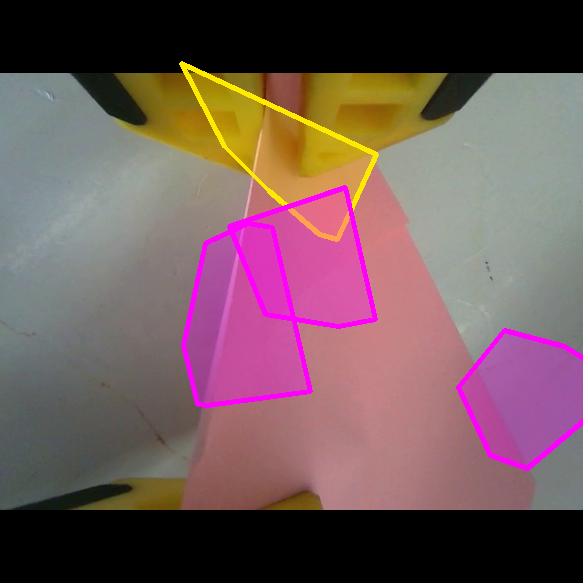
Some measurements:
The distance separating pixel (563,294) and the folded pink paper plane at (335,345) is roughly 8.3 centimeters.
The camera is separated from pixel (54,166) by 10.1 centimeters.
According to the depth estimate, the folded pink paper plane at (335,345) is 11.2 centimeters from the camera.
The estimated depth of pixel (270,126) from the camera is 8.8 centimeters.
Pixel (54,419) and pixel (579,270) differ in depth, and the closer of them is pixel (54,419).
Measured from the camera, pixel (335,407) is 11.2 centimeters away.
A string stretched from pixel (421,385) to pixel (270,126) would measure 9.0 centimeters.
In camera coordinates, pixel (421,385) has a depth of 11.6 centimeters.
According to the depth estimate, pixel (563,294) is 12.3 centimeters from the camera.
